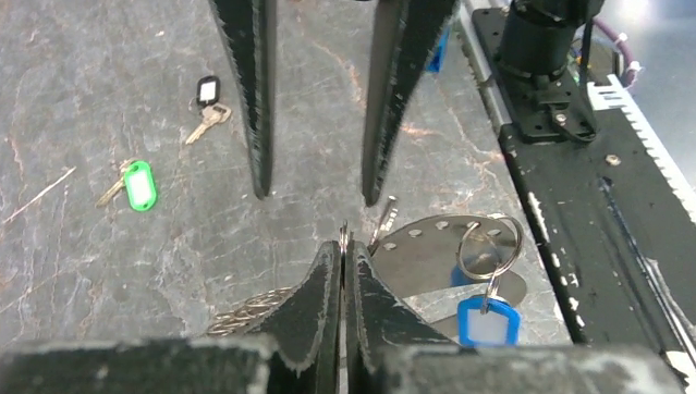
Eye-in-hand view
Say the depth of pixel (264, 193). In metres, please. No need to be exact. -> I'd estimate 0.16 metres.
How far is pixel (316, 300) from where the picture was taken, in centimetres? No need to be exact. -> Somewhere near 10 centimetres.
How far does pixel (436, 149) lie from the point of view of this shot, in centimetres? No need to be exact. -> Its depth is about 40 centimetres.
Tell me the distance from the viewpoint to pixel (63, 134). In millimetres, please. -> 432 millimetres from the camera.
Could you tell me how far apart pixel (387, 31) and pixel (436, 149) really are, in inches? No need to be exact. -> They're about 11 inches apart.
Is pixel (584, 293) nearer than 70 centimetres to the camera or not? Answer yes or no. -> Yes
